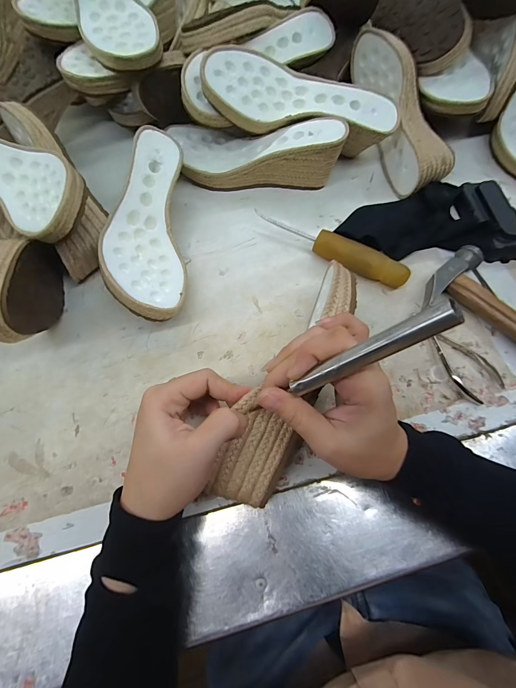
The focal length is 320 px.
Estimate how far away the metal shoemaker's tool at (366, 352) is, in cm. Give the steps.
Edges: (290, 392), (457, 306)
Actual span parallel to the image plane ~ 9.8 cm
Apparent span = sqrt((457 - 290)**2 + (392 - 306)**2) = 188 px
Depth = focal length * actual span / apparent span = 320 * 9.8 / 188 = 16.7 cm
